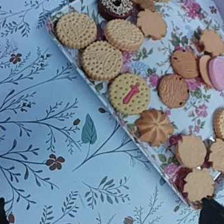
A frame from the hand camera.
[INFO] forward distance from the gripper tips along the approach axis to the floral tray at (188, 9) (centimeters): 27.3
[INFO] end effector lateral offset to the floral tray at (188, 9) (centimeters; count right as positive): 12.7
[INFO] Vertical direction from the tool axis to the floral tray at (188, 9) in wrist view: up
